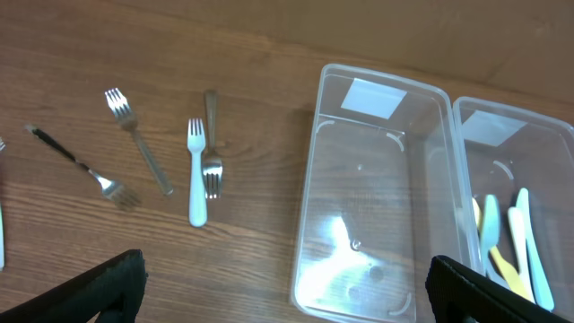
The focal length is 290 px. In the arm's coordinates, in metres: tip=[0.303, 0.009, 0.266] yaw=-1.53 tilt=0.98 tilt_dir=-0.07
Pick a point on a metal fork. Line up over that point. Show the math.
Metal fork: at (124, 115)
Spot straight below the gripper: (247, 309)
Offset right in the image ≈ -0.201 m
Offset up in the image ≈ 0.253 m
Image right, in the arm's axes = (cos(yaw), sin(yaw)) = (cos(-1.53), sin(-1.53)) = (0.041, -0.999)
Image up, in the arm's axes = (-sin(yaw), cos(yaw)) = (0.999, 0.041)
Move = offset right × image right + offset up × image up = -0.201 × (0.041, -0.999) + 0.253 × (0.999, 0.041) = (0.245, 0.211) m
New position = tip + move = (0.303, 0.009) + (0.245, 0.211) = (0.548, 0.220) m
Distance to move = √(0.245² + 0.211²) = 0.323 m
Already lined up (within 0.02 m)? 0.323 ≥ 0.02, so no
